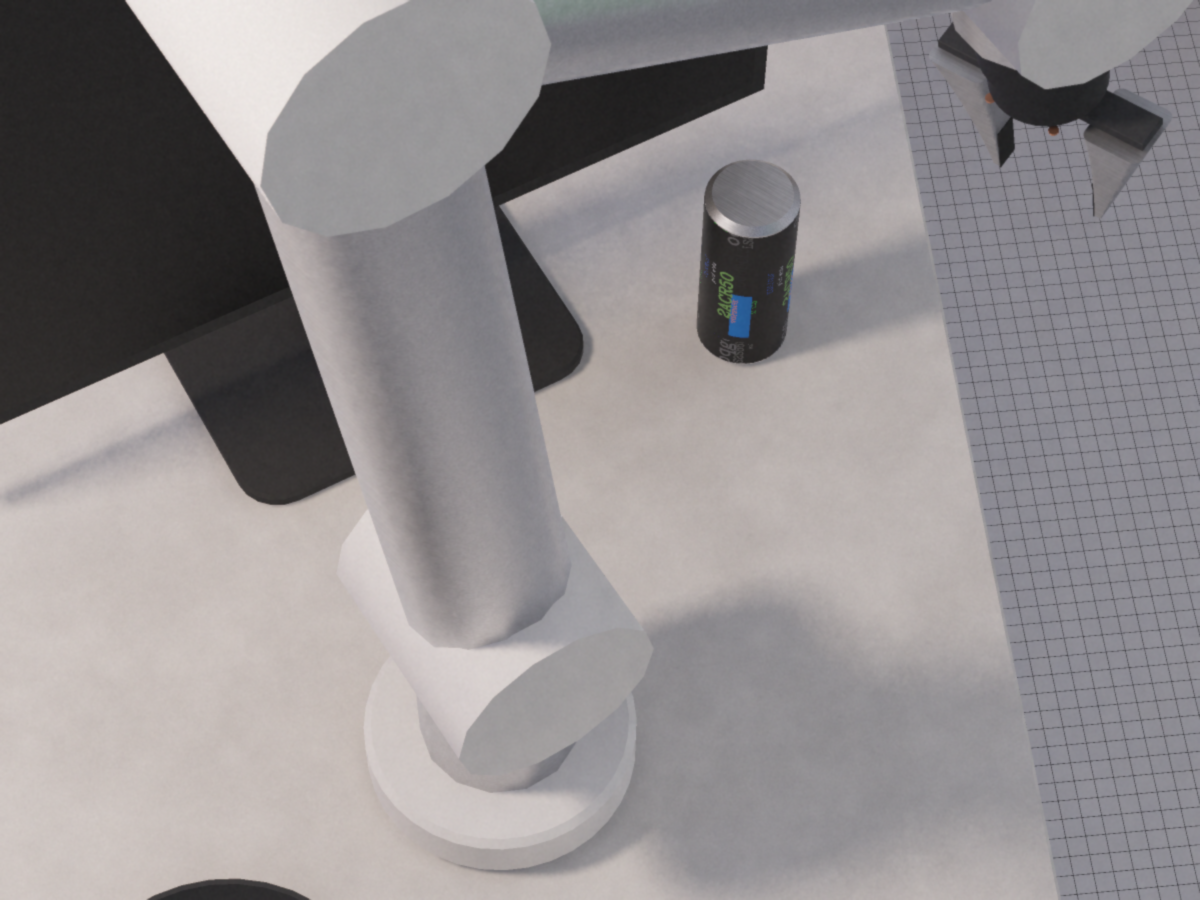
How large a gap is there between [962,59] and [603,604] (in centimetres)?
30.5

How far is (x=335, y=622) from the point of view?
1542mm

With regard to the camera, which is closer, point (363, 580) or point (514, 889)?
point (363, 580)

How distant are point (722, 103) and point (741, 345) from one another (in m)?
0.145

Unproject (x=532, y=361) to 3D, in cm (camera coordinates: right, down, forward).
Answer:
(-3.9, -5.1, 162.2)

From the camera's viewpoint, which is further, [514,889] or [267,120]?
[514,889]

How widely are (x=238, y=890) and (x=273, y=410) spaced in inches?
12.09

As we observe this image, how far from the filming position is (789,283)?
62.38 inches

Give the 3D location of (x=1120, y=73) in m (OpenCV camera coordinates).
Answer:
(0.512, -0.370, 2.749)

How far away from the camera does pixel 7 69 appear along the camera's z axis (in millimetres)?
1307

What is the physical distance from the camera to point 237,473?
5.188ft

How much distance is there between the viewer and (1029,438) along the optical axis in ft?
8.288

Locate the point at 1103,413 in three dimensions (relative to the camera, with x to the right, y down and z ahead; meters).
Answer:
(0.458, -0.033, 2.541)

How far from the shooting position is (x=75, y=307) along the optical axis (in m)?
1.475

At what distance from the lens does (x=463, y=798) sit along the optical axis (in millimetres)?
1449

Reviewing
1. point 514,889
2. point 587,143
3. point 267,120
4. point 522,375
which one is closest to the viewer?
point 267,120

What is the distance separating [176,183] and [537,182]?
0.248 metres

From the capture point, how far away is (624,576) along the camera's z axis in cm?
155.8

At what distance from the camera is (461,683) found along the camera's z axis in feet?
4.302

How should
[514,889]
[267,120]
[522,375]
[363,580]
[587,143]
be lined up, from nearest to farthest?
[267,120], [522,375], [363,580], [514,889], [587,143]

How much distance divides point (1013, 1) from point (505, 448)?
0.276m

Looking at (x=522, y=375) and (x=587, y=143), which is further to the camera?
(x=587, y=143)
